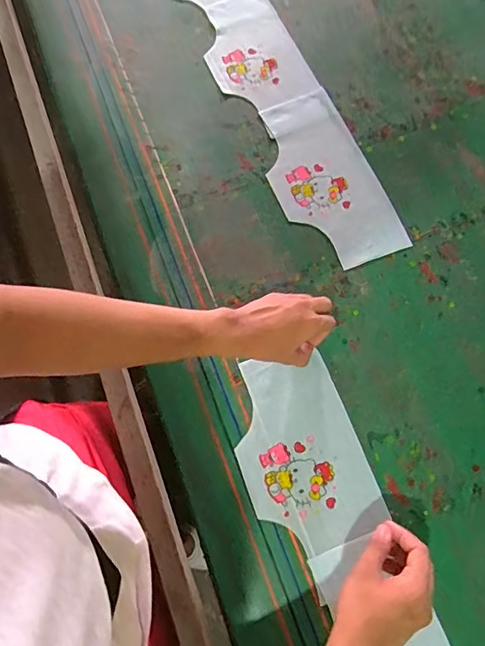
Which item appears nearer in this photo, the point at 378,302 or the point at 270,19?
the point at 378,302

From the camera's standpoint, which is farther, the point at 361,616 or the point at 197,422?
the point at 197,422

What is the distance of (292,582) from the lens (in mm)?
562

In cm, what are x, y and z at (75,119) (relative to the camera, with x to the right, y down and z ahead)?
(-30.2, -36.7, 85.0)

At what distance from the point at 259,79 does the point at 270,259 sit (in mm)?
346

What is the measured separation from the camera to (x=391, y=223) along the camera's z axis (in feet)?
2.346

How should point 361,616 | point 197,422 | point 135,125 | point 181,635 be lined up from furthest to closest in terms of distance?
point 135,125
point 197,422
point 181,635
point 361,616

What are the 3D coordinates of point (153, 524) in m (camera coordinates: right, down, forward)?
(-0.113, 0.258, 0.604)

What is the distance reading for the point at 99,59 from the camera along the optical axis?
2.680 ft

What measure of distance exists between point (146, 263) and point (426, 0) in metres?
0.729

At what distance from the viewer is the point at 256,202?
28.46 inches

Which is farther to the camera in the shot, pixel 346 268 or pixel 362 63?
pixel 362 63

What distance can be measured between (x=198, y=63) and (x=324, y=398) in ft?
2.045

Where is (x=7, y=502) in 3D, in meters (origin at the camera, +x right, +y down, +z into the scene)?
(-0.189, 0.144, 0.378)

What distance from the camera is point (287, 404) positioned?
0.626m

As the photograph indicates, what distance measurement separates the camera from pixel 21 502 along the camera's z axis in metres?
0.389

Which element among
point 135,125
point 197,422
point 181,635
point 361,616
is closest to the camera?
point 361,616

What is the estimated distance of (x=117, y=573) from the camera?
468 mm

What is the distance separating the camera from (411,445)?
0.616 metres

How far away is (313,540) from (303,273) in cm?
35.9

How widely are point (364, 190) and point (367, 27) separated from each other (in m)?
0.338

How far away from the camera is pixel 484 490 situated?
0.606m

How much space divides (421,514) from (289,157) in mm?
548
